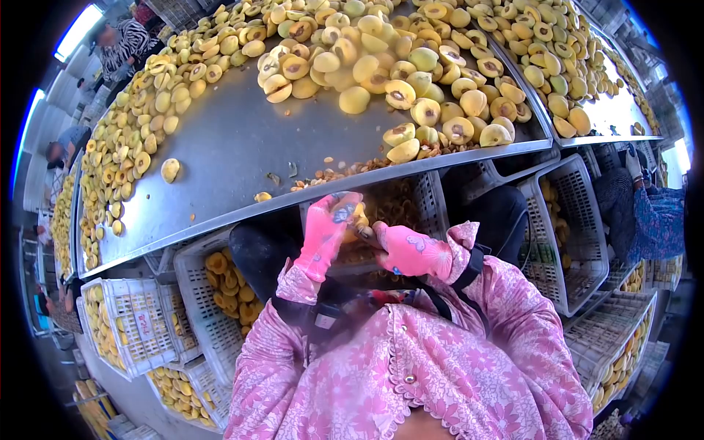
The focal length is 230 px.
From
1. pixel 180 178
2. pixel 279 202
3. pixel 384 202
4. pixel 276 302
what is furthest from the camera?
pixel 384 202

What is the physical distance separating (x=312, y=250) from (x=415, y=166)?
0.739 feet

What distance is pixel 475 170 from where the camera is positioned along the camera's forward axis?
2.200 ft

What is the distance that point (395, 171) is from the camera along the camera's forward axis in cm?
38.4

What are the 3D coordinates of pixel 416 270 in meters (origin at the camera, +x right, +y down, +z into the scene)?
(0.080, 0.065, 0.295)

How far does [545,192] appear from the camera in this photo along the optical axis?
0.714 metres

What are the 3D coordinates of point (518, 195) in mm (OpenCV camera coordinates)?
(316, -51, 358)

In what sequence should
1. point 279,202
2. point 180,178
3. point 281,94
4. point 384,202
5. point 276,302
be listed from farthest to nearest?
point 384,202 → point 180,178 → point 281,94 → point 279,202 → point 276,302

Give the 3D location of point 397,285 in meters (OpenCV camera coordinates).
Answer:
(0.133, 0.212, 0.720)

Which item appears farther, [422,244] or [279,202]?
[279,202]

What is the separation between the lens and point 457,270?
10.54 inches

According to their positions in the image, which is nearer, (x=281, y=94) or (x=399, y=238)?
(x=399, y=238)

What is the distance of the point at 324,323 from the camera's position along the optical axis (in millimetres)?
304

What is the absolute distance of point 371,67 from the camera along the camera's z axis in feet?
1.298

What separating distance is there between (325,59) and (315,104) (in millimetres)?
114

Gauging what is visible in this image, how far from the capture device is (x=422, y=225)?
2.418 ft

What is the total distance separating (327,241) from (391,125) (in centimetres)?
29.7

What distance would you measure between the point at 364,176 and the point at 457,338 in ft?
0.964

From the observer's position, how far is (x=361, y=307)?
0.375 metres

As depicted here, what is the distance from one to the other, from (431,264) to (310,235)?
170mm

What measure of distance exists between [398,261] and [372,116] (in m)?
0.326

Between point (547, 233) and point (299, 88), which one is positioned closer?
point (299, 88)

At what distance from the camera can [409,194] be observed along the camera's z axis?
2.536 feet
